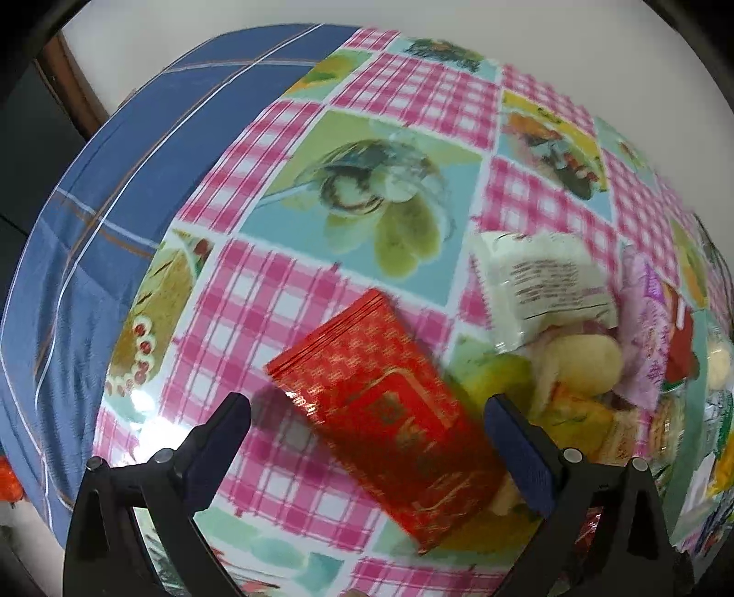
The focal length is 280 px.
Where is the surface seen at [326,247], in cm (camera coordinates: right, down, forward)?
(-1.9, -3.3, 13.2)

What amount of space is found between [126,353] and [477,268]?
0.640 feet

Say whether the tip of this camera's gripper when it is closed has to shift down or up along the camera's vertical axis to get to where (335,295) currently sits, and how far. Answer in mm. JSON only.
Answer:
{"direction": "up", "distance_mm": 43}

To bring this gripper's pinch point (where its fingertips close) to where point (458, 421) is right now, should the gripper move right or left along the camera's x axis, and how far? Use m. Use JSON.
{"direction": "right", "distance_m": 0.040}

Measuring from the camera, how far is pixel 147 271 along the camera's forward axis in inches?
4.98

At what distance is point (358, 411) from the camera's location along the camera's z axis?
11.0cm

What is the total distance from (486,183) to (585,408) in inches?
5.21

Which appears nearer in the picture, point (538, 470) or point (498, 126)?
point (538, 470)

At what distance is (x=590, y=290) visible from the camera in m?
0.112

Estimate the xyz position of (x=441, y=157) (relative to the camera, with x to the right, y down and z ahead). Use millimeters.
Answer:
(46, -96, 148)

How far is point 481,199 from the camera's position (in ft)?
0.466

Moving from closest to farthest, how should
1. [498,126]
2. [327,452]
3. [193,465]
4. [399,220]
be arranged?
[193,465] < [327,452] < [399,220] < [498,126]

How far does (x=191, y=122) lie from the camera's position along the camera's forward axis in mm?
158

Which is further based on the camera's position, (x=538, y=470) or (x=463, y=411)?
(x=463, y=411)

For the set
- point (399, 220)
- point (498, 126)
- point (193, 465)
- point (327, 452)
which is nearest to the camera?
point (193, 465)

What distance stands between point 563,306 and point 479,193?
7.9 centimetres

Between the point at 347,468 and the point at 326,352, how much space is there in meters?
0.050

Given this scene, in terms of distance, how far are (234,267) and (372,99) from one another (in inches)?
5.97

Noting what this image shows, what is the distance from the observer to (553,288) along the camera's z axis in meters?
0.112

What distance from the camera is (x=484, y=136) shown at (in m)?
0.154

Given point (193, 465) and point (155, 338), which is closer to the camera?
point (193, 465)

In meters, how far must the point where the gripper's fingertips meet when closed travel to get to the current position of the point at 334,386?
0.023

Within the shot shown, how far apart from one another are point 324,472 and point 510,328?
0.105 meters

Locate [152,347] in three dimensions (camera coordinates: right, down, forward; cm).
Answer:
(-11.2, 1.7, 11.7)

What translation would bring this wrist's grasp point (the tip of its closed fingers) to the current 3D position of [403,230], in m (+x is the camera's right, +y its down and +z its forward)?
(0.019, -0.077, 0.005)

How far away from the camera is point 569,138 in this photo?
0.160 meters

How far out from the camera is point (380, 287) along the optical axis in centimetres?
12.8
